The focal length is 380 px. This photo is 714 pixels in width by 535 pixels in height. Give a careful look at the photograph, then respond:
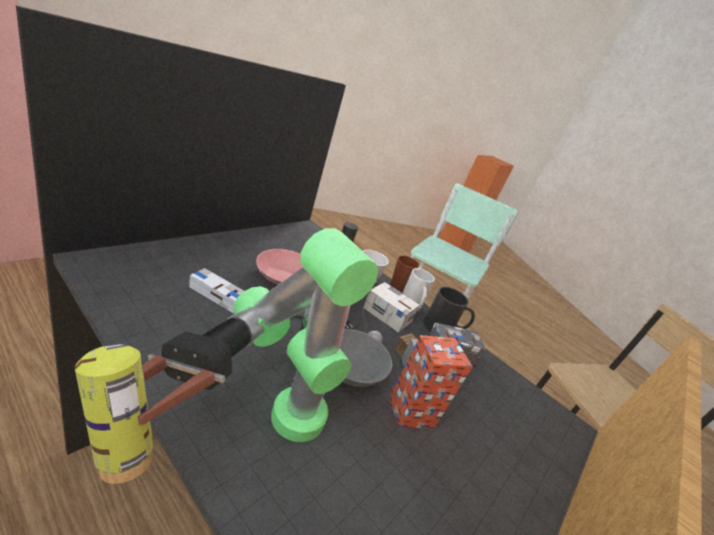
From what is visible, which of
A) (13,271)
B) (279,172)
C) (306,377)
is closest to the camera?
(306,377)

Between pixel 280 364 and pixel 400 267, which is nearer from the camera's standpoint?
pixel 280 364

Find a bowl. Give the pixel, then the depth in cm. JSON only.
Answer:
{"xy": [365, 358], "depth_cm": 88.2}

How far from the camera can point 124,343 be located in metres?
0.729

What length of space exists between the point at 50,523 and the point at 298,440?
3.264ft

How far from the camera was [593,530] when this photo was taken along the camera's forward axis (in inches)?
21.21

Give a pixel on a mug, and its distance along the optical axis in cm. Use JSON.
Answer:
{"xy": [419, 286], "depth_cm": 108.8}

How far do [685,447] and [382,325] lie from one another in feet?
2.150

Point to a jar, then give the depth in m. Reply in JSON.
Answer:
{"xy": [115, 411], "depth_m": 0.413}

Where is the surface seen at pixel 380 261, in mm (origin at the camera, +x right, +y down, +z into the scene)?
(75, -18, 1210)

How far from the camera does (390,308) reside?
1.017m

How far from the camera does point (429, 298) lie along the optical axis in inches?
112.30

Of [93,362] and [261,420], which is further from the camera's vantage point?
[261,420]

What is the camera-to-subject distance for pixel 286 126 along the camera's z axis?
1166 millimetres

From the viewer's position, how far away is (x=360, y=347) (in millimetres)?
893

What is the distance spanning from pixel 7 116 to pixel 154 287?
4.594 feet

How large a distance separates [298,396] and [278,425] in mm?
72

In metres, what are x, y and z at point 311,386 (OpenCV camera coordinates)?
(-0.069, 0.183, 0.587)

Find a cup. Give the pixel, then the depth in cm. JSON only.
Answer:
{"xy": [402, 272], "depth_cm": 114.5}

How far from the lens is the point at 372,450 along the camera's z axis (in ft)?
2.283

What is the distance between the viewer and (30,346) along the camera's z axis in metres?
1.547
